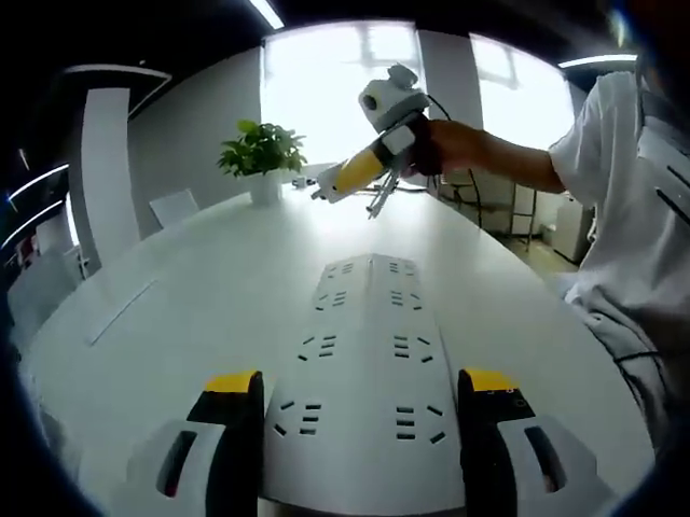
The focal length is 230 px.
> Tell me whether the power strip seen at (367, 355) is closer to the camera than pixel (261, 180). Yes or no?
yes
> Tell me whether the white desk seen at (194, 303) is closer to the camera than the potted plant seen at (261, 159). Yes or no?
yes
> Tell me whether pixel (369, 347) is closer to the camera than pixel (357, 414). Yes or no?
no
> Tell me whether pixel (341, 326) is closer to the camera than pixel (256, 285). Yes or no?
yes
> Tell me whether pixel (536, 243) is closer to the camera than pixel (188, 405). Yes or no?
no
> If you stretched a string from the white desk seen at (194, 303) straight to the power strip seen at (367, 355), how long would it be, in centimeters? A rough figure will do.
23
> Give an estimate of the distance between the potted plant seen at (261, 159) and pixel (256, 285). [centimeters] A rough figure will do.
66
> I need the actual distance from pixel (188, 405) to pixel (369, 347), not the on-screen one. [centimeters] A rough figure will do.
14
